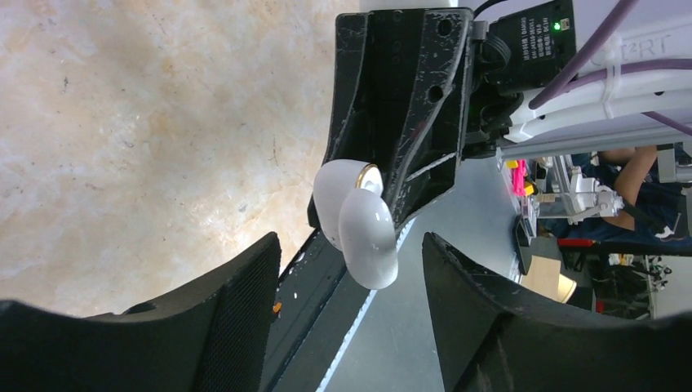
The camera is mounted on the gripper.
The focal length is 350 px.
Is the distance from the camera to the spot at pixel [403, 139] greater than the distance to the spot at pixel [346, 296]?

nope

Depth reading at the spot at pixel [277, 320]? Measure in cm.

34.9 cm

the spot at pixel [402, 29] further from lens than the spot at pixel [66, 191]

nope

How far away from the viewer does the spot at pixel [496, 293] sit? Measure in cm.

8.4 cm

Any idea how far the spot at pixel [346, 296] is from the spot at pixel [496, 293]? Measure in cm.

34.9 cm

Is the spot at pixel [323, 193] more distant from the camera than 40 cm?

nope

